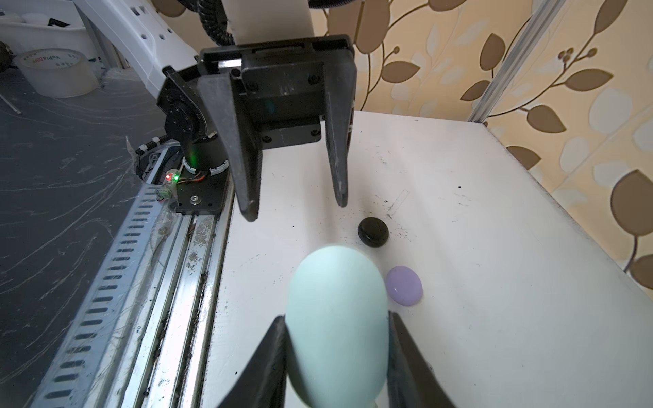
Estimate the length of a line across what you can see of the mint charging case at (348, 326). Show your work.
Actual size ~ 3.9 cm
Opposite edges: (287, 326), (388, 326)
Apparent size = 388 - 287 = 101 px
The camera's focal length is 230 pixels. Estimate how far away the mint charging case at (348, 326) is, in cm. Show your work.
Depth = focal length * actual size / apparent size = 230 * 3.9 / 101 = 8.9 cm
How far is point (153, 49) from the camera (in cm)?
26.9
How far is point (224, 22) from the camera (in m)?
0.15
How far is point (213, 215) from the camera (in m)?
0.34
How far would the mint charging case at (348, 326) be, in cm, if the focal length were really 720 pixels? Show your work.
Depth = focal length * actual size / apparent size = 720 * 3.9 / 101 = 27.8 cm
